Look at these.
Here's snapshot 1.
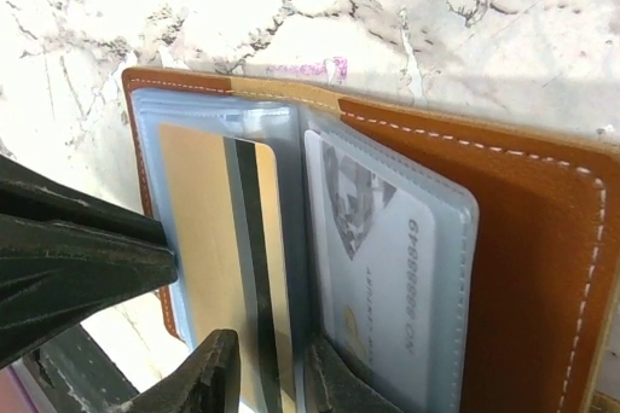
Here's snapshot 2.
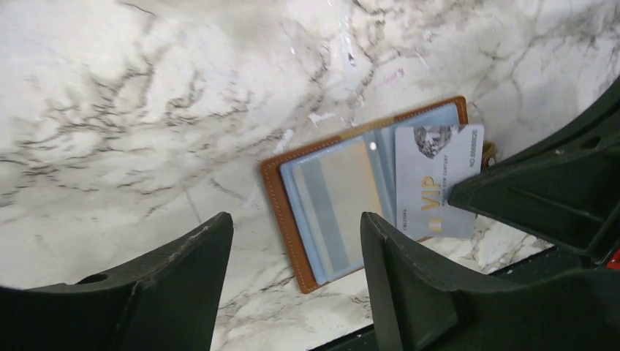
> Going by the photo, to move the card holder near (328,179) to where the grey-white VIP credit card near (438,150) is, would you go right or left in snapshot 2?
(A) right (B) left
(A) right
